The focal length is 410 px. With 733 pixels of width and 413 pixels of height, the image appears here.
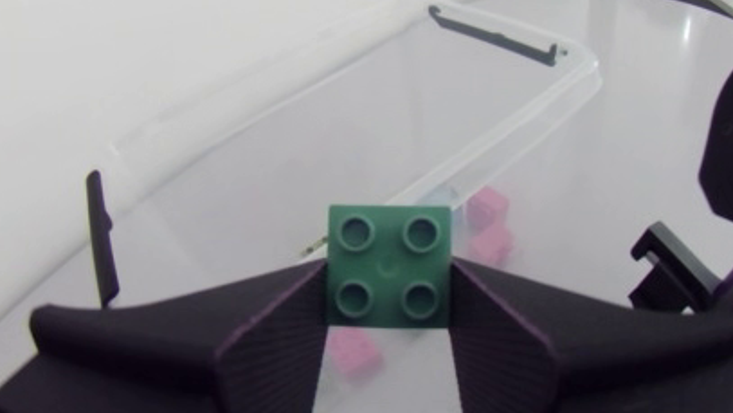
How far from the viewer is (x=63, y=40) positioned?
0.319 m

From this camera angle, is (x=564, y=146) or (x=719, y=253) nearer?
(x=719, y=253)

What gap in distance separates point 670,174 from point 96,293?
0.629 m

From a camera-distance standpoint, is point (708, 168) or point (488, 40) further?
point (488, 40)

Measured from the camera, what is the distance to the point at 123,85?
394 mm

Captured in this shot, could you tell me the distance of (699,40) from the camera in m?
0.507

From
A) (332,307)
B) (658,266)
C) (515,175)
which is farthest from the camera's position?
(515,175)

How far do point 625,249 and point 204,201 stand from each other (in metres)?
0.335

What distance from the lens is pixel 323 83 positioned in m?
0.283

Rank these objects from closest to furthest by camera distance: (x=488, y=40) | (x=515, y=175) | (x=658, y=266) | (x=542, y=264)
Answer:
(x=658, y=266), (x=488, y=40), (x=542, y=264), (x=515, y=175)

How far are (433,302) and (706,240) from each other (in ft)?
1.147

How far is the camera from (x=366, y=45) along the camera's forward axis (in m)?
0.295

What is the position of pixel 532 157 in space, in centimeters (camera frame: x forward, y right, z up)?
(39.9, 17.3, 4.8)

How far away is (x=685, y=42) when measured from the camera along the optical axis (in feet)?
1.667

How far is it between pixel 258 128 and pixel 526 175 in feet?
0.860

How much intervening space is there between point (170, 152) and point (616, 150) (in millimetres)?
420

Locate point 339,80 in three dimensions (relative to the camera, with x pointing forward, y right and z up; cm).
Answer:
(29.1, -2.1, 9.3)

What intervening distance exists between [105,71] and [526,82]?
1.398 feet

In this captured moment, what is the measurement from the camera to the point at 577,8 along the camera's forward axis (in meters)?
0.642

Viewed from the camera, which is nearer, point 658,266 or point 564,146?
point 658,266

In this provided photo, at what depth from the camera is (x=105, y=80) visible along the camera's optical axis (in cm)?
37.5

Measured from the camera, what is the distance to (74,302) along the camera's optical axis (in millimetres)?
370

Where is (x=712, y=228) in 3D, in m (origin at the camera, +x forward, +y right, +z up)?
(0.287, 0.327, -0.033)
